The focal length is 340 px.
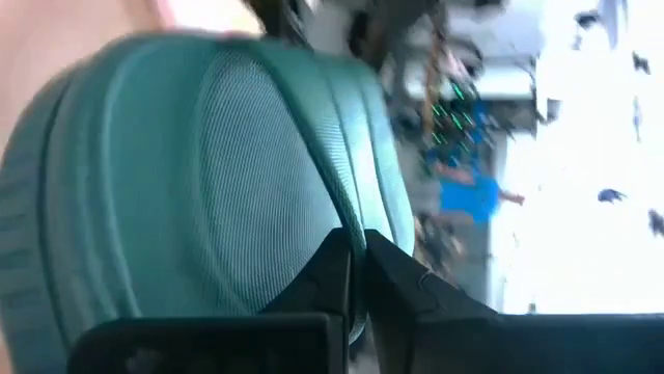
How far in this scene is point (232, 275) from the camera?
0.112 metres

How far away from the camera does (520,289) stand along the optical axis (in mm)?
3085

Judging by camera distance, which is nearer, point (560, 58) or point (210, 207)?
point (210, 207)

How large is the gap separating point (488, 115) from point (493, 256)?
130.0 centimetres

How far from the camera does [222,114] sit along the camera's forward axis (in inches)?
4.55

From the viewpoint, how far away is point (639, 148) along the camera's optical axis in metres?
2.697

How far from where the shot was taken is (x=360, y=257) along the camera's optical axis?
0.096m

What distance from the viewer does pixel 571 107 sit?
289.5 cm

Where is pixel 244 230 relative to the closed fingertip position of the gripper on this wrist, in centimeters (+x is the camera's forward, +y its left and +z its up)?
(0.9, 4.1, 0.3)

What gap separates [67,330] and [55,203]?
32mm

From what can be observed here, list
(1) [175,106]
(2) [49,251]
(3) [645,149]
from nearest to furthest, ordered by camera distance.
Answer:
1. (2) [49,251]
2. (1) [175,106]
3. (3) [645,149]

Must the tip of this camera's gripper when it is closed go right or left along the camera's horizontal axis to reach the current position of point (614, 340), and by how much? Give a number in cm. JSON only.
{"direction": "right", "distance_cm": 2.1}

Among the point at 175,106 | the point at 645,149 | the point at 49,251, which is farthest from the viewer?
the point at 645,149

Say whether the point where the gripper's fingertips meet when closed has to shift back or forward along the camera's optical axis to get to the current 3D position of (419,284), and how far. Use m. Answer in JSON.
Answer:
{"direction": "back", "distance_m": 0.039}

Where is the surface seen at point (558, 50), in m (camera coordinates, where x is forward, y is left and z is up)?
(2.897, -1.969, 1.155)

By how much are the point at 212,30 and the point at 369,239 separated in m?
0.456

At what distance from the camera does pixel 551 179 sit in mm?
2966

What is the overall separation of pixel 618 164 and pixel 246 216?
3.556 metres

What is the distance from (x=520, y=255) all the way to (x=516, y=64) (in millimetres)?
1713

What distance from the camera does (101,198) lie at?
0.089 meters

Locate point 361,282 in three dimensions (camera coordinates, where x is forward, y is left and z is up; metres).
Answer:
(0.094, -0.009, -0.027)

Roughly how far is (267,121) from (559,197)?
347.5 cm

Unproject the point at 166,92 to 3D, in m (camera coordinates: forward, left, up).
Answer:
(0.105, 0.051, 0.028)

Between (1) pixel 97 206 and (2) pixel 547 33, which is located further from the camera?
(2) pixel 547 33

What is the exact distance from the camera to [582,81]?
285.3 centimetres

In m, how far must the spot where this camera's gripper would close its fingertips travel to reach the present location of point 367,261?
0.019

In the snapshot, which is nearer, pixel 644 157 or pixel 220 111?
pixel 220 111
